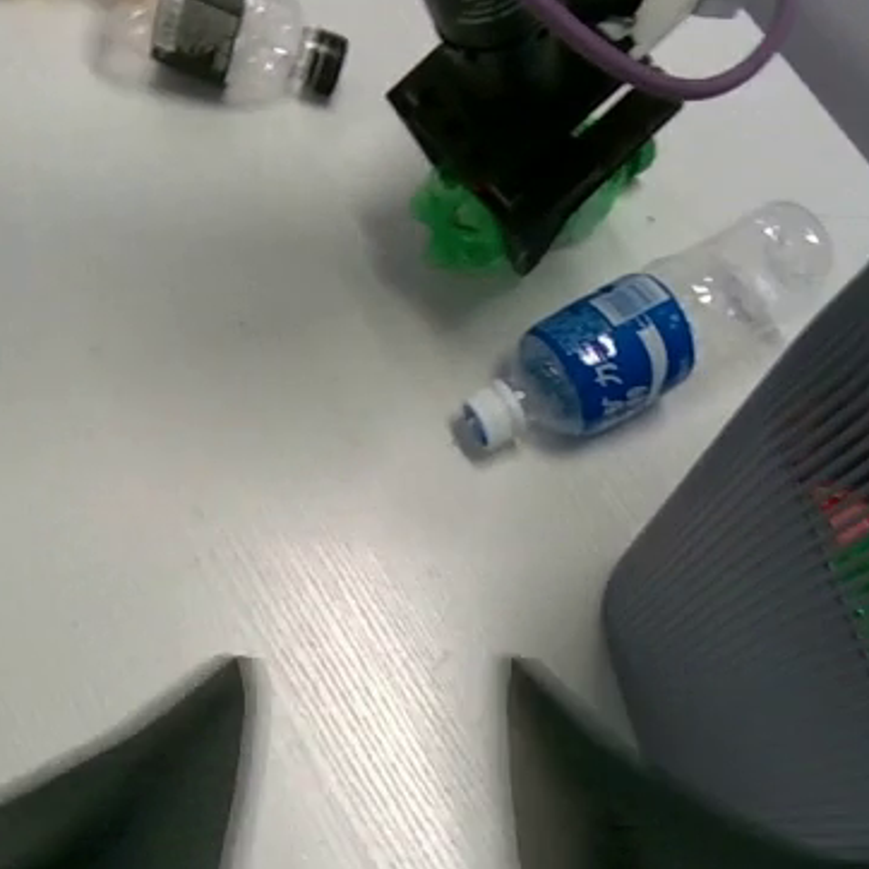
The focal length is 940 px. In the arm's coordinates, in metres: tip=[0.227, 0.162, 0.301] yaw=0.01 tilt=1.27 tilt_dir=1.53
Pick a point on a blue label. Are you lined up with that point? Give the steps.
Blue label: pixel (620, 344)
Where the gripper would land if lowered vertically: (290, 853)
Offset right in the picture ≈ 0.142 m
Offset up in the picture ≈ 0.236 m
Picture right, in the arm's axes = (cos(yaw), sin(yaw)) = (cos(0.01), sin(0.01)) = (1.000, 0.010)
Picture up, in the arm's axes = (-sin(yaw), cos(yaw)) = (-0.010, 1.000)
Move = offset right × picture right + offset up × picture up = 0.142 × (1.000, 0.010) + 0.236 × (-0.010, 1.000) = (0.140, 0.237) m
New position = tip + move = (0.227, 0.162) + (0.140, 0.237) = (0.367, 0.399) m
Distance to move = √(0.140² + 0.237²) = 0.275 m
Lined up (within 0.02 m)? 0.275 ≥ 0.02, so no
